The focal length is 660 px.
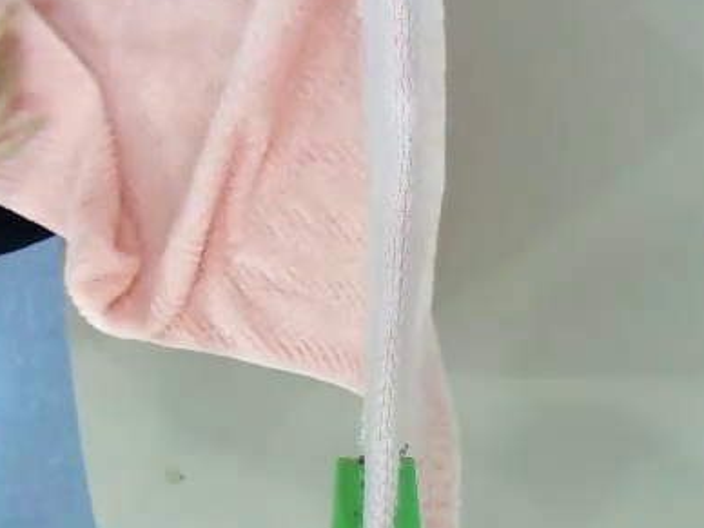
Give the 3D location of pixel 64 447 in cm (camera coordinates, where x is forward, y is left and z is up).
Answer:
(169.3, 82.2, -50.4)

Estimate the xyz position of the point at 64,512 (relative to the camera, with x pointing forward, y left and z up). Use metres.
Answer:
(1.743, 0.872, -0.726)

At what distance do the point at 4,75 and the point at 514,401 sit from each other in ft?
1.51

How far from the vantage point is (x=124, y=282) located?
1.585 ft

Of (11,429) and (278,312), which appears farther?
(11,429)

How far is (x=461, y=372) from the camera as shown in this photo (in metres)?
0.48

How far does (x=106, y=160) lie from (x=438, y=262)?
0.860 feet

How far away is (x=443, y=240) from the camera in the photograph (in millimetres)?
465

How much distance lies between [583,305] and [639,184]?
0.314ft

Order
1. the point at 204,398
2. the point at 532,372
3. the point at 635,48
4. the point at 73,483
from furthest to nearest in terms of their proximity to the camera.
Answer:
the point at 73,483
the point at 204,398
the point at 532,372
the point at 635,48

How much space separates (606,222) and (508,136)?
90 millimetres

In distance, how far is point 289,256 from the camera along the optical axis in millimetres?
478

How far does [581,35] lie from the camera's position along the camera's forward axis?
0.42m

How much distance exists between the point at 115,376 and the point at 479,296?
32.4 centimetres

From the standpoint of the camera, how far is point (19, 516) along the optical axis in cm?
180.1

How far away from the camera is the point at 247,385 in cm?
52.3

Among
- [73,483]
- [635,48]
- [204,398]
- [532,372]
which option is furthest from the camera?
[73,483]

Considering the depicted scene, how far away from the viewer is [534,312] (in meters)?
0.46

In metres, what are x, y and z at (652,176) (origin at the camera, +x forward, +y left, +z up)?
(0.421, -0.207, 0.064)

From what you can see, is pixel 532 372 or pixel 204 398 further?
pixel 204 398

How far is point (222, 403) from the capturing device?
53.1cm

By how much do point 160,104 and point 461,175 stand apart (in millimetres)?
232

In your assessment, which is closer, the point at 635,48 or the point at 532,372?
the point at 635,48
